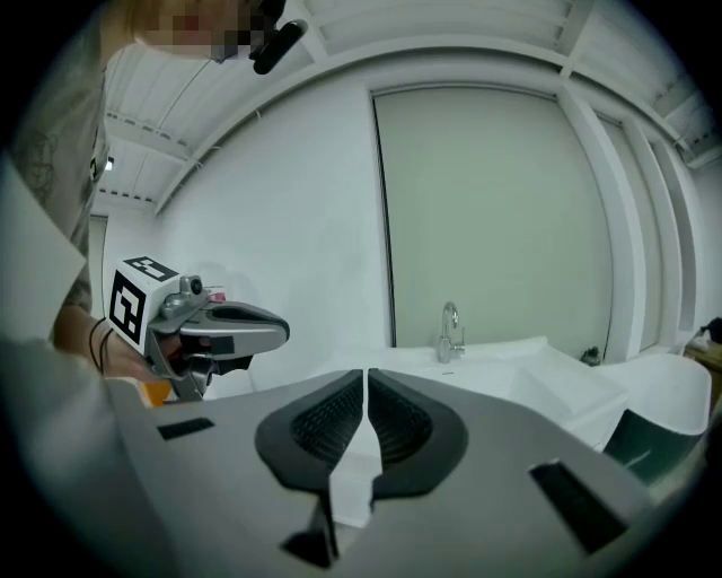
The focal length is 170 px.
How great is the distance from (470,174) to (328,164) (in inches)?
30.67

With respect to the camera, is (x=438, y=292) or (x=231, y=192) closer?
(x=438, y=292)

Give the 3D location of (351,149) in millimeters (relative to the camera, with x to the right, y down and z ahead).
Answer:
(-66, -749, 766)

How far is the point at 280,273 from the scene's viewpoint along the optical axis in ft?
3.026

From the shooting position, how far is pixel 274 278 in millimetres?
937

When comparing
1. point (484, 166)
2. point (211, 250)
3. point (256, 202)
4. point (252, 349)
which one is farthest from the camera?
point (211, 250)

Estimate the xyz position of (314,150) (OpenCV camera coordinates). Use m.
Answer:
(-0.293, -0.818, 0.827)

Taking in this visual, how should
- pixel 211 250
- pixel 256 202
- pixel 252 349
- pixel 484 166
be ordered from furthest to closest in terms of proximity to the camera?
pixel 211 250, pixel 256 202, pixel 484 166, pixel 252 349

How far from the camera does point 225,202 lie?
1.080m

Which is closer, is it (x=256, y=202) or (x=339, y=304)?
(x=339, y=304)

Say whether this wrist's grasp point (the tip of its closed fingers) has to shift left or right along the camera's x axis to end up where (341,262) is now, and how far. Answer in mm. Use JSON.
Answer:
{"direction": "left", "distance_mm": 102}

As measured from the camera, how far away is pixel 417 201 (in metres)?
0.823

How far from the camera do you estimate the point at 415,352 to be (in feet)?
2.342

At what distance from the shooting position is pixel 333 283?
2.718 ft

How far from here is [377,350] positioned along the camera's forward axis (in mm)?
769

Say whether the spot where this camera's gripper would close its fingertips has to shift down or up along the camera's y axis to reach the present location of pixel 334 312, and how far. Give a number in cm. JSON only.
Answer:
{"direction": "down", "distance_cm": 6.2}

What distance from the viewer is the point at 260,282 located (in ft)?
3.200

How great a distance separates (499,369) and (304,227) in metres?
1.132

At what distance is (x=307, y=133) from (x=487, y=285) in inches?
54.43

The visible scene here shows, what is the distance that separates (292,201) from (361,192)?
0.414 metres

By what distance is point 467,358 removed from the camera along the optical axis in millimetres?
629

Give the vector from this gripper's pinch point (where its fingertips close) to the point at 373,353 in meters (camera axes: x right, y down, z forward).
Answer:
(0.054, 0.245, 0.647)

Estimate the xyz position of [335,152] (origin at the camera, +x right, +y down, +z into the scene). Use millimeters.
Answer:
(-156, -752, 791)

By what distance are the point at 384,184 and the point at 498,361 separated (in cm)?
102.8

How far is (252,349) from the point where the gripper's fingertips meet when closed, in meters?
0.111

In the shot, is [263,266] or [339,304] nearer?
[339,304]

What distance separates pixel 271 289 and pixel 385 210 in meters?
0.793
